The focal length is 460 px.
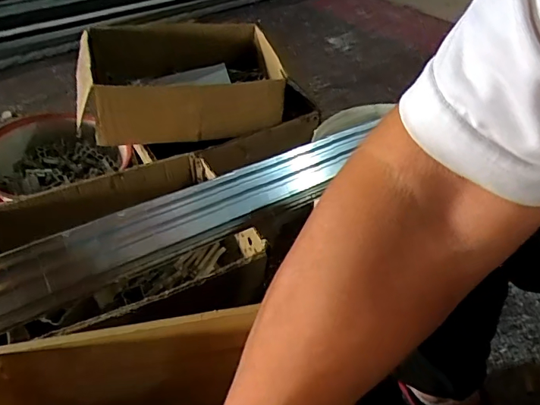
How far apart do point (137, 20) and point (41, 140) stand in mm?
1226

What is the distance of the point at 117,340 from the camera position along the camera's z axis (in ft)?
1.15

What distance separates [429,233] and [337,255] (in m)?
0.04

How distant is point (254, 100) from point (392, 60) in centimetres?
92.0

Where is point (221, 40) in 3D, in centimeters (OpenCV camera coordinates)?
(-11.4, -37.6, 105.9)

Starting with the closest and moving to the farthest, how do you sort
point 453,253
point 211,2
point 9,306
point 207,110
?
point 453,253 → point 9,306 → point 207,110 → point 211,2

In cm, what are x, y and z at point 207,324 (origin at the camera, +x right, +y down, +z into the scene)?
(-5.0, 9.7, 36.4)

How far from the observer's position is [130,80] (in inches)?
41.67

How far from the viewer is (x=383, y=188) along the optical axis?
0.22 metres

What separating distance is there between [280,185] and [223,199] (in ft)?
0.24

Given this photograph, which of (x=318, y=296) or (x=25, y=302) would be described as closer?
(x=318, y=296)

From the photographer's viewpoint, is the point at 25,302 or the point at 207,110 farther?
the point at 207,110

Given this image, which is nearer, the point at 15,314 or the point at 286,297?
the point at 286,297

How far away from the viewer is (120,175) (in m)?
0.79

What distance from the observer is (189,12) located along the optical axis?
6.907 feet

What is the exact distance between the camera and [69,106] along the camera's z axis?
4.878ft

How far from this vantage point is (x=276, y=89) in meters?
0.92

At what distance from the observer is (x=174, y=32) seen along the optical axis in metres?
1.04

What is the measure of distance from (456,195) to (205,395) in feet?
1.03

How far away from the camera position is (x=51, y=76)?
167.3 cm

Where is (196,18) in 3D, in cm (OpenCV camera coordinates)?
(-34.6, -87.0, 215.5)

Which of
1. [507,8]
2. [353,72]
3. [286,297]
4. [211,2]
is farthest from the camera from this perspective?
[211,2]

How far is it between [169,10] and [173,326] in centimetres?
198.8
